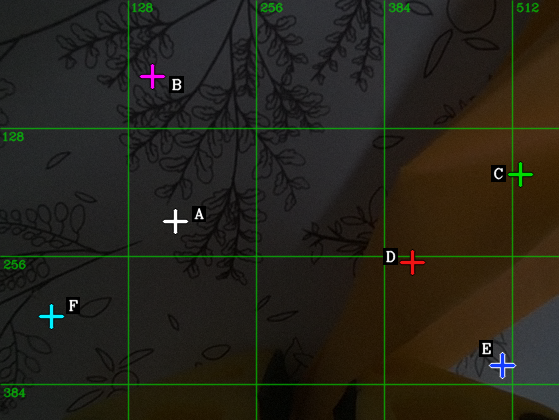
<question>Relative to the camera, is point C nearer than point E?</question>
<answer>yep</answer>
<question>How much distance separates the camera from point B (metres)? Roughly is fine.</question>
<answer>about 0.08 m</answer>
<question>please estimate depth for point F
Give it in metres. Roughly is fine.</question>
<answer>about 0.09 m</answer>
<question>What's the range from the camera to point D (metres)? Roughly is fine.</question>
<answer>about 0.08 m</answer>
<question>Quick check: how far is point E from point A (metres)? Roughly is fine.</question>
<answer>about 0.07 m</answer>
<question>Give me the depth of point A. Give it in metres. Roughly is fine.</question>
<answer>about 0.09 m</answer>
